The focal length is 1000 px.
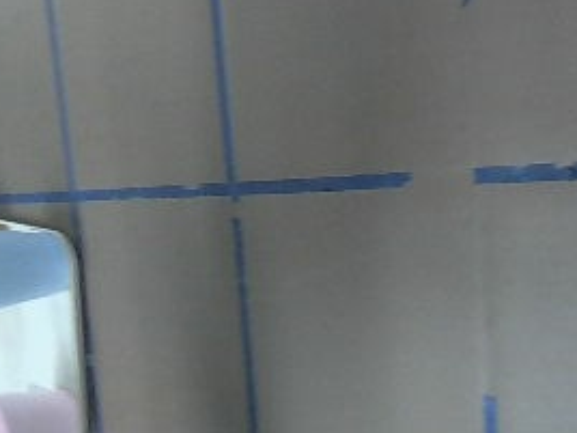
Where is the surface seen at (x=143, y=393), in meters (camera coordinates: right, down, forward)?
(-0.130, 0.159, 0.912)

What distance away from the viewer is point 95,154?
3.054 ft

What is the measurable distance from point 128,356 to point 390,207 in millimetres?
362

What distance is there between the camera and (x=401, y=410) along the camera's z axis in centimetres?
66.9

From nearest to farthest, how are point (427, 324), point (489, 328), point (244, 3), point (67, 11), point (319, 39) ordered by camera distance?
point (489, 328)
point (427, 324)
point (319, 39)
point (244, 3)
point (67, 11)

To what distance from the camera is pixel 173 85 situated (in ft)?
2.736

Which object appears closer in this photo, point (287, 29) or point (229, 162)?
point (287, 29)

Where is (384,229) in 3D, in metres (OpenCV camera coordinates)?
(0.064, 0.008, 0.669)

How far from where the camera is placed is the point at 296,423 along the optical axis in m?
0.754

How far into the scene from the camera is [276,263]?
755mm

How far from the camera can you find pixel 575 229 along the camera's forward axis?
55.5 centimetres

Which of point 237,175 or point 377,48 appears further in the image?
point 237,175

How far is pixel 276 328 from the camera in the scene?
762mm

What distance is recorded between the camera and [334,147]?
69.9 cm

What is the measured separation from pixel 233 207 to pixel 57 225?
273 mm

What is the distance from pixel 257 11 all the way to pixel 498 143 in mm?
236

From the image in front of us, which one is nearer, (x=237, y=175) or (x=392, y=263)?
(x=392, y=263)

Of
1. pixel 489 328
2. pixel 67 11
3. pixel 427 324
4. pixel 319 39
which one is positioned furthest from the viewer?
pixel 67 11

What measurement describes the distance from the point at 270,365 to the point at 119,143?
252 mm

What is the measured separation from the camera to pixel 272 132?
0.747m

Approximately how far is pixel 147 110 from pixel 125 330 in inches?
7.90

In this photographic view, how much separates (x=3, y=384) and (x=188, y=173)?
42.6cm

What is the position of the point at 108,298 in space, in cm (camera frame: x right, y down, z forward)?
(-16.3, 7.6, 94.0)
